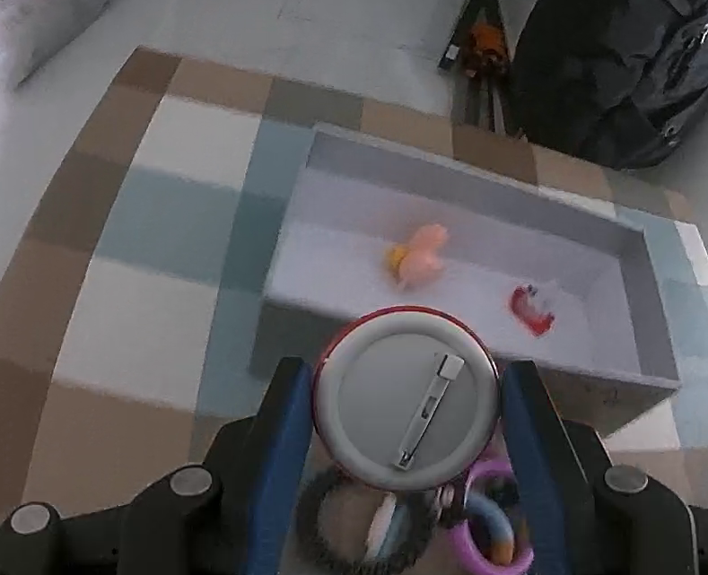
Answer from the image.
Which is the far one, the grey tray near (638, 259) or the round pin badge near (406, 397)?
The grey tray
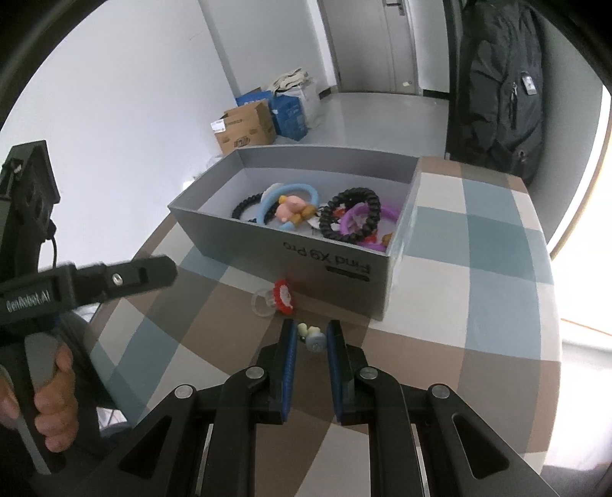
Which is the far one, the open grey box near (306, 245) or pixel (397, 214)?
Pixel (397, 214)
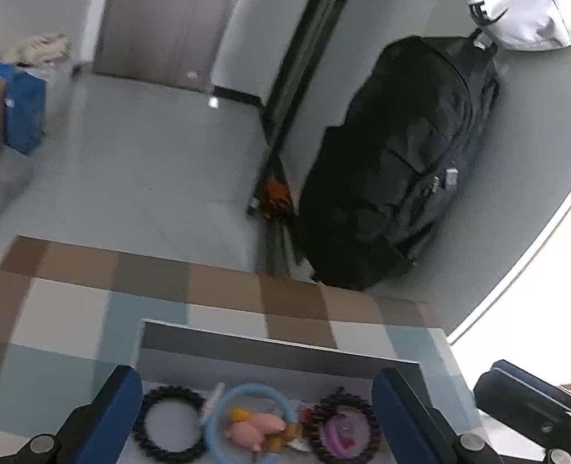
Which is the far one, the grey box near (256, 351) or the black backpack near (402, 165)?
The black backpack
